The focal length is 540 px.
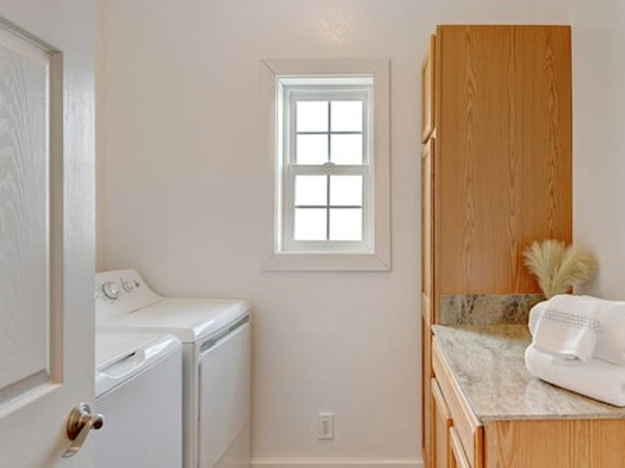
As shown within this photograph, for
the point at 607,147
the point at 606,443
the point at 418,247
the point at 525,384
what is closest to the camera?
the point at 606,443

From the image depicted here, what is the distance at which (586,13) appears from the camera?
1.91 metres

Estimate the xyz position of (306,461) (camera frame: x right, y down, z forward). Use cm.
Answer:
(-3, 109, 259)

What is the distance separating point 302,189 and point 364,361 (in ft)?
2.95

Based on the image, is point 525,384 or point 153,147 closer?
point 525,384

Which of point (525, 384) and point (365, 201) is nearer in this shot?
point (525, 384)

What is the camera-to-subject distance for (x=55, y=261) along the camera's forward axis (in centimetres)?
85

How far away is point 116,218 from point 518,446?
6.86 feet

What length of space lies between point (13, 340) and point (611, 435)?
3.73 feet

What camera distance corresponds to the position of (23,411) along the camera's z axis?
2.47 ft

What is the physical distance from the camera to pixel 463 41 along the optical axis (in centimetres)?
204

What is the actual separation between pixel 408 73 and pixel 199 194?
116 cm

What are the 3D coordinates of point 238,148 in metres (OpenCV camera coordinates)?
(-0.36, -0.41, 2.59)

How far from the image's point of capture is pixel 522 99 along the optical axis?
2.04 meters

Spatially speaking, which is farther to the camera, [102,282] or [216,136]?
[216,136]

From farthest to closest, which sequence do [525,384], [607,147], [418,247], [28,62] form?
1. [418,247]
2. [607,147]
3. [525,384]
4. [28,62]

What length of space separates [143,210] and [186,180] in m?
0.26

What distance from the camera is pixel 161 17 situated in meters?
2.59

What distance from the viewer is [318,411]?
2591 millimetres

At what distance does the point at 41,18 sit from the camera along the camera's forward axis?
31.6 inches

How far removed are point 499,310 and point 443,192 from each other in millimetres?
501

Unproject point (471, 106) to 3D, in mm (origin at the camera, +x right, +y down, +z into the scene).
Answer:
(600, -480, 2038)

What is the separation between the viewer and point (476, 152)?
2.04 m
